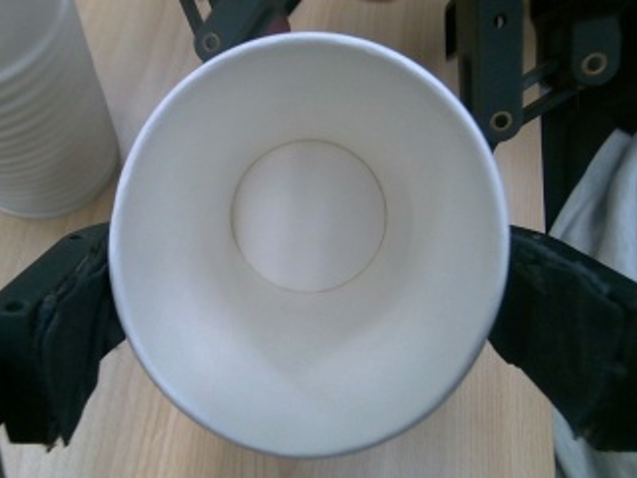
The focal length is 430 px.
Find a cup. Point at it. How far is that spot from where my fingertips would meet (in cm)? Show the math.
Where the fingertips would meet: at (295, 246), depth ≈ 11.2 cm
Cup: at (311, 224), depth ≈ 12.7 cm
Ahead = object depth - fingertip depth = 12.7 - 11.2 = 1.5 cm
Right of the fingertips ≈ 0.6 cm
Down from the fingertips ≈ -0.6 cm
Distance = √(ahead² + right² + down²) = √(1.5² + 0.6² + (-0.6)²) = 1.7 cm
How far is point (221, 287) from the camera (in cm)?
11.0
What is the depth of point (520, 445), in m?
0.20
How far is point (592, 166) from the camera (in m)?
0.28
